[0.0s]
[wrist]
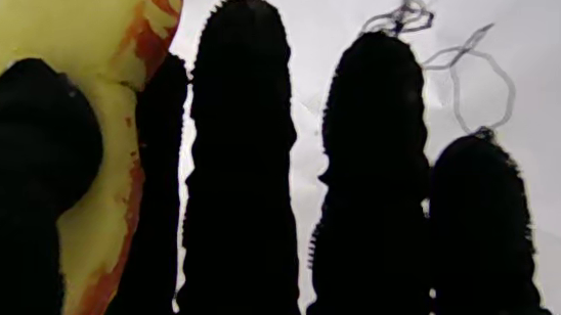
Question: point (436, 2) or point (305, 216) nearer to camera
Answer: Point (436, 2) is closest.

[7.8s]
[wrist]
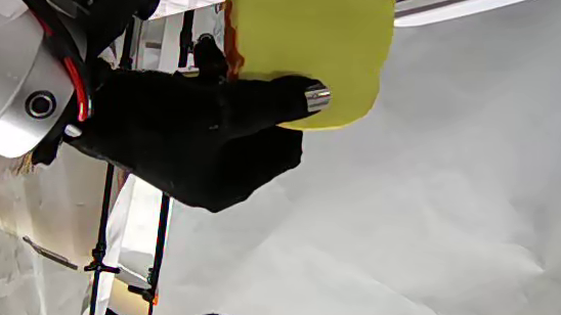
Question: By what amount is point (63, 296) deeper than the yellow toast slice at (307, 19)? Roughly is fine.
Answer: My estimate is 1401 millimeters.

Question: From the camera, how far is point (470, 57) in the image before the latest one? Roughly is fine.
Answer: Maybe 757 millimeters.

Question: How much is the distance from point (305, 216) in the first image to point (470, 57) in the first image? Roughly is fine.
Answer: About 324 millimeters, straight-line.

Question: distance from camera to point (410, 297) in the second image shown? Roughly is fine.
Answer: It's roughly 874 millimeters from the lens.

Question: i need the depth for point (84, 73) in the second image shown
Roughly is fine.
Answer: The camera is 237 millimeters from point (84, 73) in the second image shown.

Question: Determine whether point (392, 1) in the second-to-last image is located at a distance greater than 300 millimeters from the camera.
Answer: Yes

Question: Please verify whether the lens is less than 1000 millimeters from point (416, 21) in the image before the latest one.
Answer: Yes

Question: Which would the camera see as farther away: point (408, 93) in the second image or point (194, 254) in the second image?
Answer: Point (194, 254) in the second image is more distant.

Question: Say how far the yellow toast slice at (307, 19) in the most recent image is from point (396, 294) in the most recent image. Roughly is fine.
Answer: Close to 670 millimeters.

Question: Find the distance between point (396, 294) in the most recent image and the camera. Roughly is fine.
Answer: 884 millimeters.

